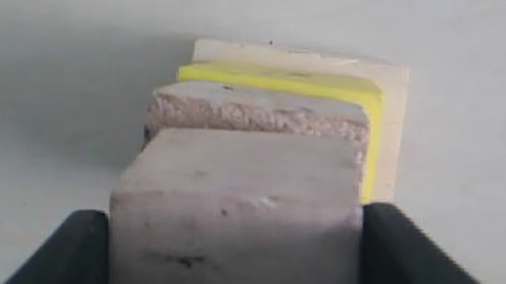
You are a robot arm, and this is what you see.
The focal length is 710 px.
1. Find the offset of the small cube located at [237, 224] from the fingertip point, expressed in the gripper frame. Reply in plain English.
The displacement from the fingertips to the small cube located at [237, 224] in the end-effector frame is 0.0 cm to the right, 1.4 cm up and 0.9 cm back.
